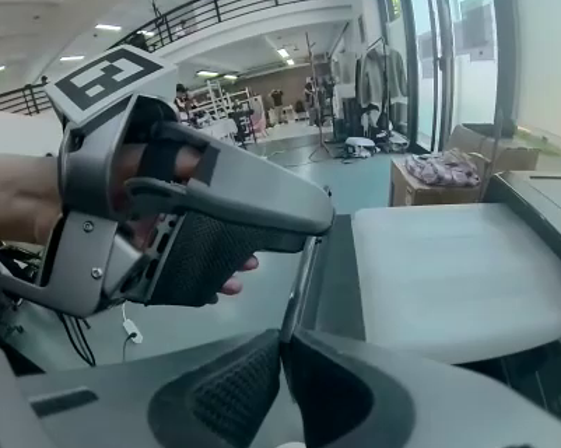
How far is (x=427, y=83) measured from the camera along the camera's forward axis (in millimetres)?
1799

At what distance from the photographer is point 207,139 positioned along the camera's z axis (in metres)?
0.101

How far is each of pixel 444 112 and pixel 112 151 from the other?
246.3cm

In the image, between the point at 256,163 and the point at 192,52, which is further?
the point at 192,52

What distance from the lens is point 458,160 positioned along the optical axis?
91.0cm

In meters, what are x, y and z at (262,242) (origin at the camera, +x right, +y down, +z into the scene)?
(-0.013, 0.014, 0.150)

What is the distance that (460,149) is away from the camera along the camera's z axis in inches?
37.34

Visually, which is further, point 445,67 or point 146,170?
point 445,67

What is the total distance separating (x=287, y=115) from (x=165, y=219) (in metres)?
5.722

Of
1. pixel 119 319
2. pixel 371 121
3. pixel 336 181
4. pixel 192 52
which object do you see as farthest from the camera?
pixel 192 52

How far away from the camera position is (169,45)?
3.505 metres

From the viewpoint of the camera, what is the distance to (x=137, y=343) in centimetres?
107.8

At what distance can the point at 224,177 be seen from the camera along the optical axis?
0.098 m

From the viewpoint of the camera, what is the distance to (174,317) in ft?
4.205

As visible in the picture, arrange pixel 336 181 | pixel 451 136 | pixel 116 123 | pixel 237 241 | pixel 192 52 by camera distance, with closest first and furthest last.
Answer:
1. pixel 116 123
2. pixel 237 241
3. pixel 451 136
4. pixel 336 181
5. pixel 192 52

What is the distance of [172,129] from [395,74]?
312.1cm

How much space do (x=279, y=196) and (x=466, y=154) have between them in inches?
51.95

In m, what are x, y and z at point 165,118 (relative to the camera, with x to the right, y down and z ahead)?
(-0.062, -0.057, 0.099)

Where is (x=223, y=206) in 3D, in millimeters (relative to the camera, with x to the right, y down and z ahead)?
(-27, -8, 98)

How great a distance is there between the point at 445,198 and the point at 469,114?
1.230 meters

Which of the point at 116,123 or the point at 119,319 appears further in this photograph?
the point at 119,319

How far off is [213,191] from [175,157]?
33mm

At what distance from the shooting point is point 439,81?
1.514 meters
